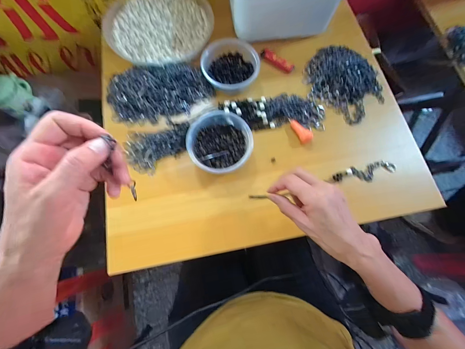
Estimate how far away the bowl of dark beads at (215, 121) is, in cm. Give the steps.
Edge pixels: (185, 141), (253, 141)
Actual size ~ 12.4 cm
Size in the image = 253 - 185 = 68 px
Focal length ~ 210 px
Distance = focal length * actual size / size in the image = 210 * 12.4 / 68 = 38.3 cm
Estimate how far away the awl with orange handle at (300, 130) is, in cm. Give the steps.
Edge pixels: (291, 120), (307, 143)
Actual size ~ 5.5 cm
Size in the image = sqrt((307 - 291)**2 + (143 - 120)**2) = 28 px
Distance = focal length * actual size / size in the image = 210 * 5.5 / 28 = 41.2 cm
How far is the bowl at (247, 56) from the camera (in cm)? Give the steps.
Edge pixels: (200, 65), (260, 65)
Actual size ~ 12.3 cm
Size in the image = 260 - 200 = 60 px
Distance = focal length * actual size / size in the image = 210 * 12.3 / 60 = 43.0 cm
